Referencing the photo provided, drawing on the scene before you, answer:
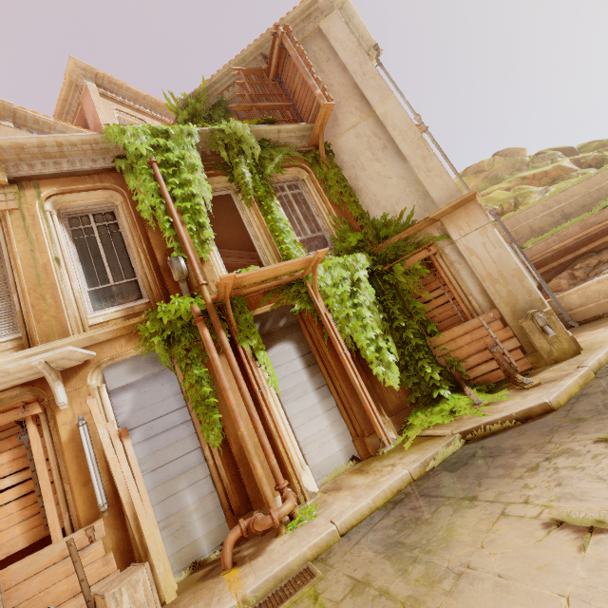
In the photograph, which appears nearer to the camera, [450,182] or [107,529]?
[107,529]

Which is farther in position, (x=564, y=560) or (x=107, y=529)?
(x=107, y=529)

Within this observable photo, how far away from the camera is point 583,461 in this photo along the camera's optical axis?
3527 mm

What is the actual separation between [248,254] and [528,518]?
12521 millimetres

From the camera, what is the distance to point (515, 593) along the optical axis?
240cm

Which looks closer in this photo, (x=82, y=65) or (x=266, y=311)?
(x=266, y=311)

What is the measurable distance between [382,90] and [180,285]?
8.30m

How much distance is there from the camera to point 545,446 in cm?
419

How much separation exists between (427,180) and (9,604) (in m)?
11.5

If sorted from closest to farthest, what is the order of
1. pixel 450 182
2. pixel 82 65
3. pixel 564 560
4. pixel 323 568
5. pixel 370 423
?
pixel 564 560 → pixel 323 568 → pixel 370 423 → pixel 450 182 → pixel 82 65

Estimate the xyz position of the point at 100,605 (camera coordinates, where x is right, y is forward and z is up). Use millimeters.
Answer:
(-2776, 4141, -4108)

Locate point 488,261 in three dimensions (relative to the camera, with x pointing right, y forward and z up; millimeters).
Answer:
(4673, 7688, 1069)

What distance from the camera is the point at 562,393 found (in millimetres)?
5230

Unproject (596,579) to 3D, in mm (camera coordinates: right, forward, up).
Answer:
(2134, 2221, -2009)

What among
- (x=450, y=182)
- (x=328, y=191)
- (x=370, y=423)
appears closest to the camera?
(x=370, y=423)

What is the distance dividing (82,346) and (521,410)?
26.0 ft

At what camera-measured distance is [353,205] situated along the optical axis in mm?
8961

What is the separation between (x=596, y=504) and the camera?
285 centimetres

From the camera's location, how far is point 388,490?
4.79 m

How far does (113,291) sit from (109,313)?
0.64m

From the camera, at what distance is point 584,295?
909 centimetres

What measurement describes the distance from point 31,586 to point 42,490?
1.20m

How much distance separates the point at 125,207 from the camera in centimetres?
720
